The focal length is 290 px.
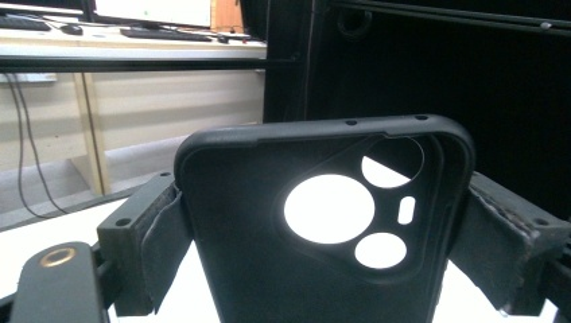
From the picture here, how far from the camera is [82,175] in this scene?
4.777 feet

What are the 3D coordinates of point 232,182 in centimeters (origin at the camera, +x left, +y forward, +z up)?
(1.5, 8.0, -0.6)

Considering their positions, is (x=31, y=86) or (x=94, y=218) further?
(x=31, y=86)

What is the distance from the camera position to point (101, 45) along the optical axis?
1180 millimetres

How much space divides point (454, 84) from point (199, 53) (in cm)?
115.7

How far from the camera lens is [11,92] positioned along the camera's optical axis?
41.43 inches

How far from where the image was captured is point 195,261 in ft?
1.137

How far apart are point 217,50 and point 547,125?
143.8 cm

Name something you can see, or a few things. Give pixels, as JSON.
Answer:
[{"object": "black phone case", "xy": [317, 228]}]

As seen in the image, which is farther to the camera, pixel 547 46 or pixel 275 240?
pixel 547 46

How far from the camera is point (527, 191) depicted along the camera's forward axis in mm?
1062

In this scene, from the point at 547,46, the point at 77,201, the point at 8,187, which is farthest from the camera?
the point at 77,201

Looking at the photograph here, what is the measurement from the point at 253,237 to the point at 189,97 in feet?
5.401

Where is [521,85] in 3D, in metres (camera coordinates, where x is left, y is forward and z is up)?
(-0.822, 1.010, 0.265)

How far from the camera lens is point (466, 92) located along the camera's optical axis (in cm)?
114.4

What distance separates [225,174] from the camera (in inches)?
3.11

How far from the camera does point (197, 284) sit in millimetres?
318

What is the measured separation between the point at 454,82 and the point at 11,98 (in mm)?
1687
